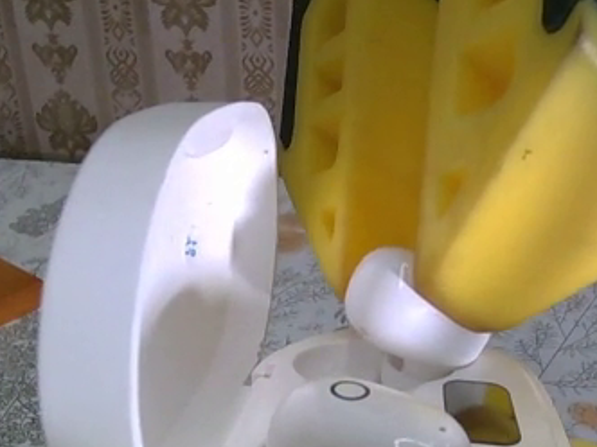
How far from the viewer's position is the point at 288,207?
2.023ft

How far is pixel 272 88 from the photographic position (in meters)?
0.71

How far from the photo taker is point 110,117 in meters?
0.77

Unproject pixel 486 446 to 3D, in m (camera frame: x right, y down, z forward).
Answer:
(0.020, 0.024, 0.073)

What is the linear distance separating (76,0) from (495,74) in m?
0.71

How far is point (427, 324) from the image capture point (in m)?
0.09

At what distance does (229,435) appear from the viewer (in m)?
0.08

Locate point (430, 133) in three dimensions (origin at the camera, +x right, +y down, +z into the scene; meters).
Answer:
(0.017, -0.012, 0.089)

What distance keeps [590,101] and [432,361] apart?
1.50 inches

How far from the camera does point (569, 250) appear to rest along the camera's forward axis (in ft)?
0.27

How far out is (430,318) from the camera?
87 millimetres

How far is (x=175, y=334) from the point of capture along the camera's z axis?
3.18 inches

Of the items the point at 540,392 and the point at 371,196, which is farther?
the point at 371,196

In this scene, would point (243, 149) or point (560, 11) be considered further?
point (243, 149)

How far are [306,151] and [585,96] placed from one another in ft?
0.18

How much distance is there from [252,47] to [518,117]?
0.65 meters

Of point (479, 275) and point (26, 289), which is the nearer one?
point (479, 275)
